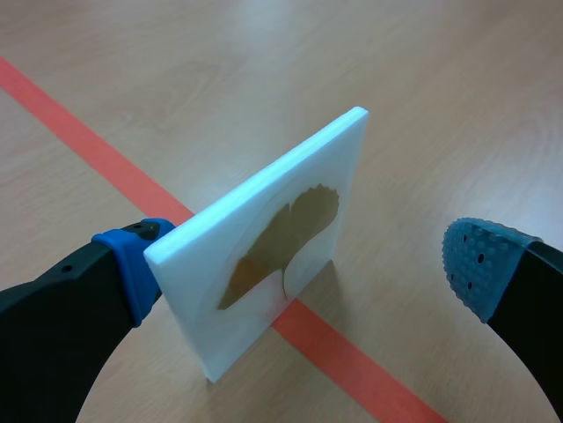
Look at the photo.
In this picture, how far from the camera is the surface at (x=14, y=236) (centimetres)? 18.5 cm
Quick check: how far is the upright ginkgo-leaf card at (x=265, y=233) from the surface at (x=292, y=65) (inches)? 8.4 in
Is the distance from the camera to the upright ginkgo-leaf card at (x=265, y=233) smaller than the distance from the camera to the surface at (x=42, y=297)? no
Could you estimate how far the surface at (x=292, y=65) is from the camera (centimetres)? 27.5 cm
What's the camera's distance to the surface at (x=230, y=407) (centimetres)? 14.5 cm
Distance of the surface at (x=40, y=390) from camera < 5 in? yes
